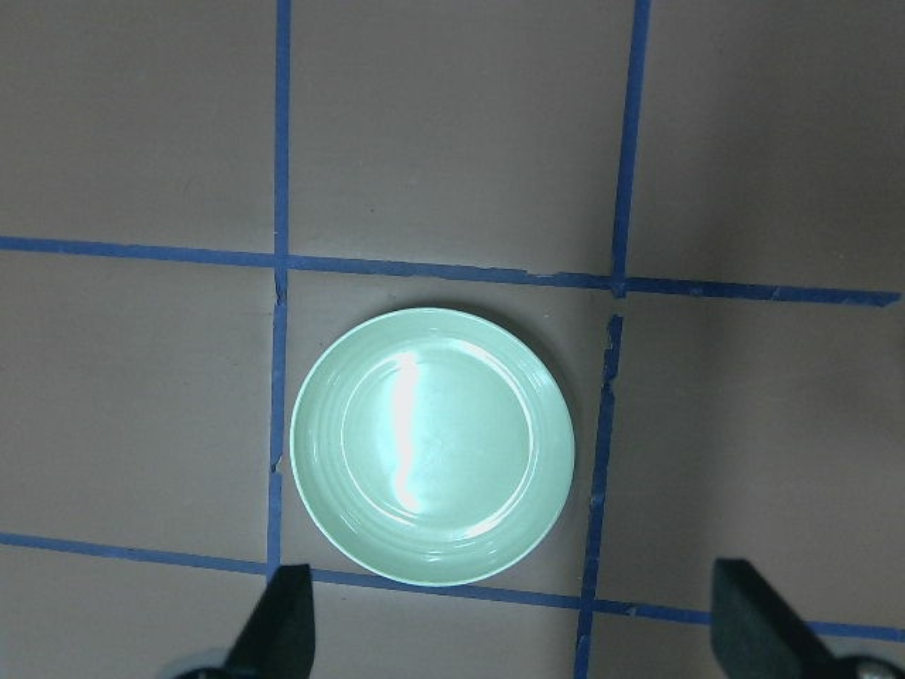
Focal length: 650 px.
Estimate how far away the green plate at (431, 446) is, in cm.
46.9
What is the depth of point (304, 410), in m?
0.473
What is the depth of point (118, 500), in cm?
51.7
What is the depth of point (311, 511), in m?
0.479
